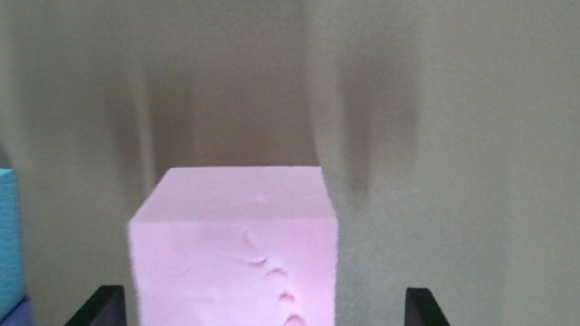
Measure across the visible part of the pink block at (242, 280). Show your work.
True size ≈ 5.6 cm
Endpoints: (136, 283), (334, 279)
Size in the image = √((334 − 136)² + (283 − 279)²) = 198 px
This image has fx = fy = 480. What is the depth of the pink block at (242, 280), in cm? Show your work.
Distance = focal length × true size ÷ size in the image = 480 × 5.6 ÷ 198 = 13.6 cm
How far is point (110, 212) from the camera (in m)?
0.198
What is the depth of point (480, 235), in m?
0.205
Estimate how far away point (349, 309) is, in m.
0.210
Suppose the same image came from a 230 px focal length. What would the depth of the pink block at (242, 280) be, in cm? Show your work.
Distance = focal length × true size ÷ size in the image = 230 × 5.6 ÷ 198 = 6.5 cm
